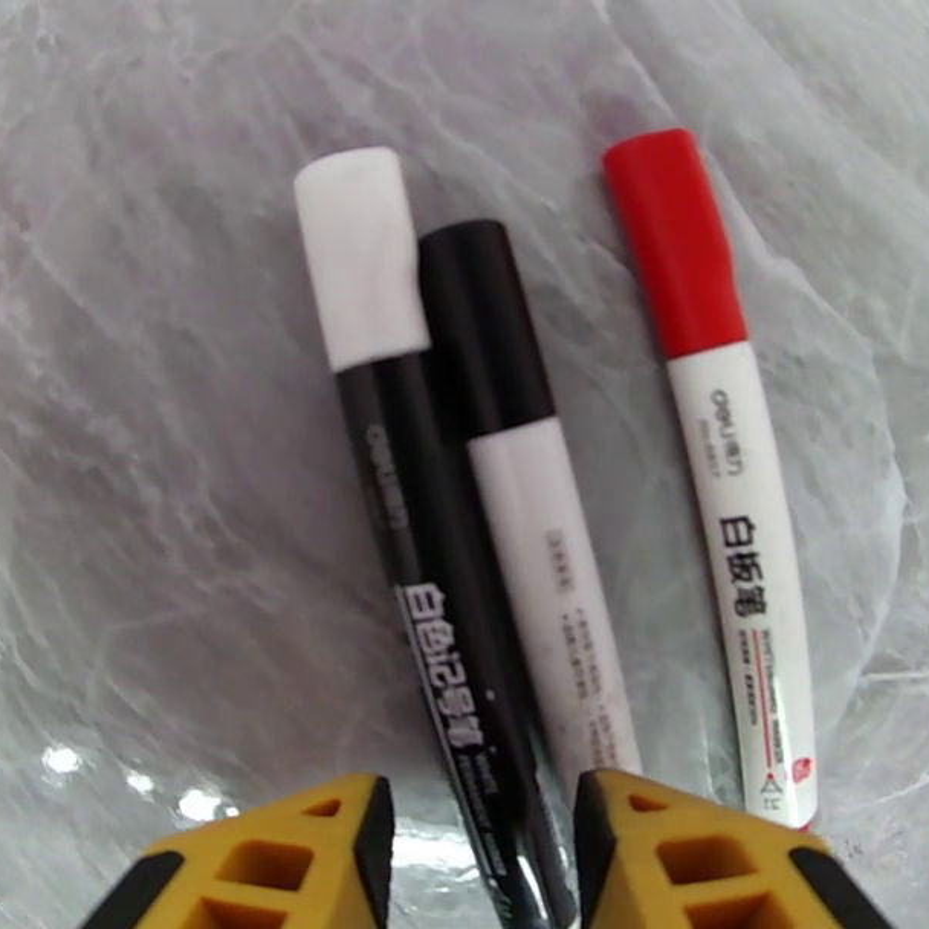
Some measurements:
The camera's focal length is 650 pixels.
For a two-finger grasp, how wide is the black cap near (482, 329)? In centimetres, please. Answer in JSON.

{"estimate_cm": 1.4}

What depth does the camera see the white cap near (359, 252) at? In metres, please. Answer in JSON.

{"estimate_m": 0.085}

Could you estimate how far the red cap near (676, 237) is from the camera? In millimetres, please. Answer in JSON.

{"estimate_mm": 95}

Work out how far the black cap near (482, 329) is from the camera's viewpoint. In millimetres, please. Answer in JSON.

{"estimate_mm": 88}

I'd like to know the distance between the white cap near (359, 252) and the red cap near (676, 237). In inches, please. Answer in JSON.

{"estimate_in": 2.0}

